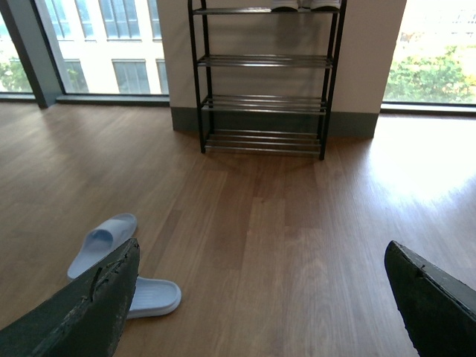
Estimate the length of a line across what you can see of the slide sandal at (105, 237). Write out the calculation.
Actual size: about 19.8 cm
Edges: (72, 262), (134, 217)
Size in the image = sqrt((134 - 72)^2 + (262 - 217)^2) = 77 px
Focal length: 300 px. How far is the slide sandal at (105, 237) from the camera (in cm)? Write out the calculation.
Depth = focal length * actual size / size in the image = 300 * 19.8 / 77 = 77.1 cm
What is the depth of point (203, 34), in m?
1.153
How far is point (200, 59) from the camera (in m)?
1.165
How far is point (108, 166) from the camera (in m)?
1.155
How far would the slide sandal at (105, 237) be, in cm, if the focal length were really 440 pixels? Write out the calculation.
Depth = focal length * actual size / size in the image = 440 * 19.8 / 77 = 113.1 cm
